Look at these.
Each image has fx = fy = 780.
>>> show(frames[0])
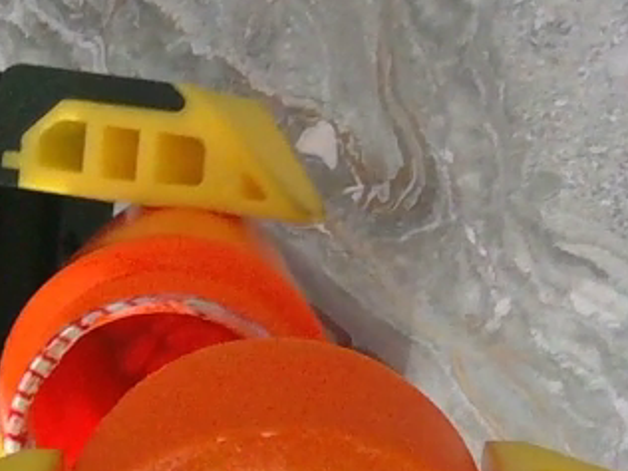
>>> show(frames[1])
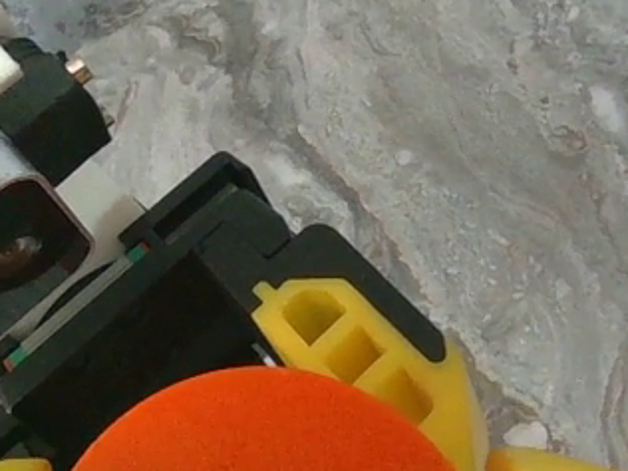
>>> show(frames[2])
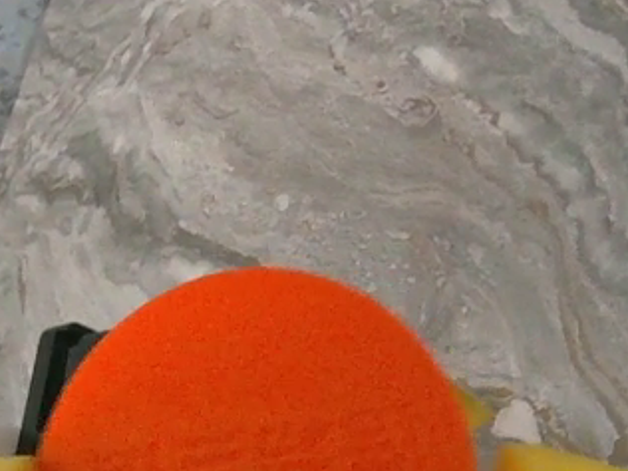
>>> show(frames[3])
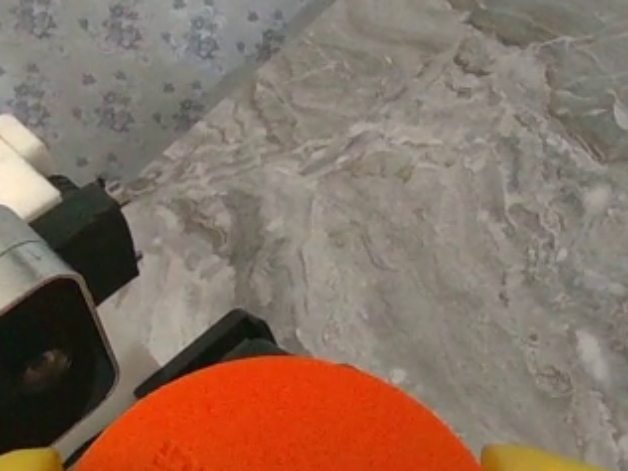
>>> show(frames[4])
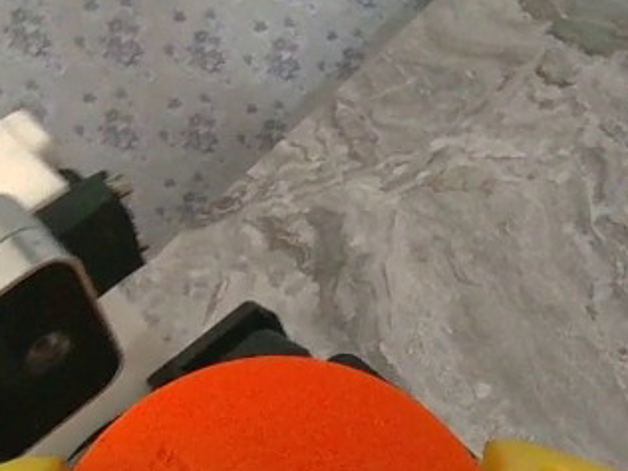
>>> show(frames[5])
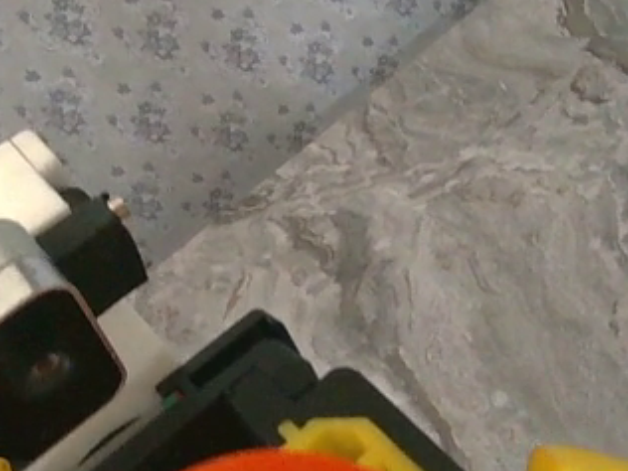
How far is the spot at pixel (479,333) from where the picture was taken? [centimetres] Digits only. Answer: 53.5
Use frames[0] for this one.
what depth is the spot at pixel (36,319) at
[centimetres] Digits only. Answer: 10.9
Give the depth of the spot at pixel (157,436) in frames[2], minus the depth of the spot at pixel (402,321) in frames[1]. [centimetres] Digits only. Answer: -7.0
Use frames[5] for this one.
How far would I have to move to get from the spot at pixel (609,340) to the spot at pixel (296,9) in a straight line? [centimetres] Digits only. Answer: 45.5
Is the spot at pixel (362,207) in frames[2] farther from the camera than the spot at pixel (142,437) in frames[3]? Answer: Yes
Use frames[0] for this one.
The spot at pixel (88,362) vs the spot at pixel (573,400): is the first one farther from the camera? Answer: No
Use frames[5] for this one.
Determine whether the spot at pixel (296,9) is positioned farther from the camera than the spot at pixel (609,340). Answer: Yes
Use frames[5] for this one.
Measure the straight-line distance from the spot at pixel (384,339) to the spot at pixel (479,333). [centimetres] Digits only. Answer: 7.1
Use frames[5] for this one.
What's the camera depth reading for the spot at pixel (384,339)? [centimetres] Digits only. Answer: 57.0
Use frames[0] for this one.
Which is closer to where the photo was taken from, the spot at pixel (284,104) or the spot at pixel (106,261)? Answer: spot at pixel (106,261)
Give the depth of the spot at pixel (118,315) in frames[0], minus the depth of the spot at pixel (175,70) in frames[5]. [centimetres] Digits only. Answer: -64.6
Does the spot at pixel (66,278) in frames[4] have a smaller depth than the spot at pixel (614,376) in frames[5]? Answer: Yes
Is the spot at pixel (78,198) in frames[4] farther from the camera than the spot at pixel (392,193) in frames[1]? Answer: No
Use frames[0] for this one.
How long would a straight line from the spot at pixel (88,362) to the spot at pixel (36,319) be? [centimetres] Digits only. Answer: 1.7
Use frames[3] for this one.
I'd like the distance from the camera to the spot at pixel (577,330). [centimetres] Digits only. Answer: 46.4
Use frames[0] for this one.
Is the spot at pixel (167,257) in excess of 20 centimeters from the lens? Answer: No
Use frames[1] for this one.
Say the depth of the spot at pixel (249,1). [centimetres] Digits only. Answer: 60.4
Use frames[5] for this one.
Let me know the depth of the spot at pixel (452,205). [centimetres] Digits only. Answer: 62.5
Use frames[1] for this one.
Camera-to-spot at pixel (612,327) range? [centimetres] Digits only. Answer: 37.2
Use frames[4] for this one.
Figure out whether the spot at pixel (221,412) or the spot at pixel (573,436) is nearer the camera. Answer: spot at pixel (221,412)
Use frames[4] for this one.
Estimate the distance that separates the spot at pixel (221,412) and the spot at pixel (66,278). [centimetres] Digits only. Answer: 5.7
